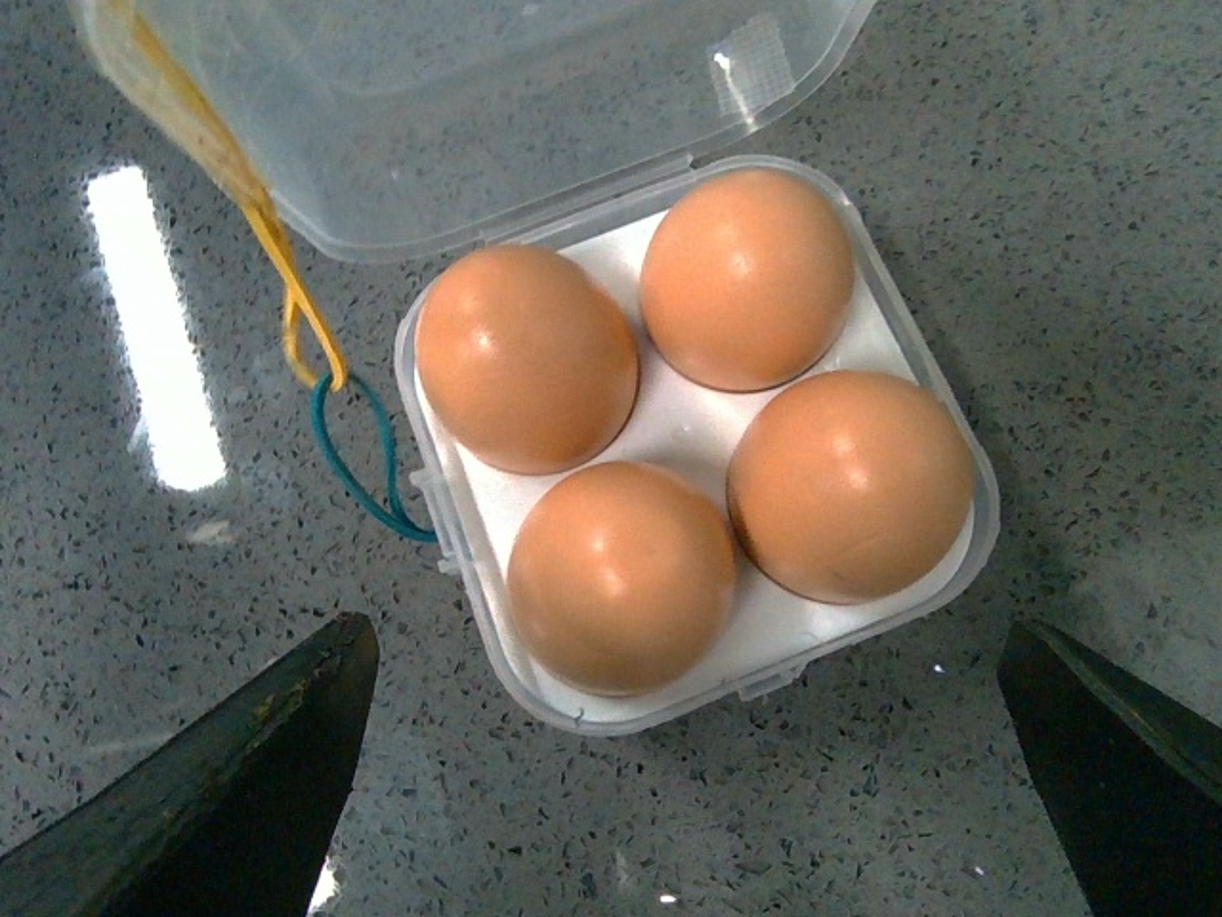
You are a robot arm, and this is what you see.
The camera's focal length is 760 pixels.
[request] Give me the width of the top egg located at <749, 258>, please. Give it in centimetres.
[reply] ~4.1 cm
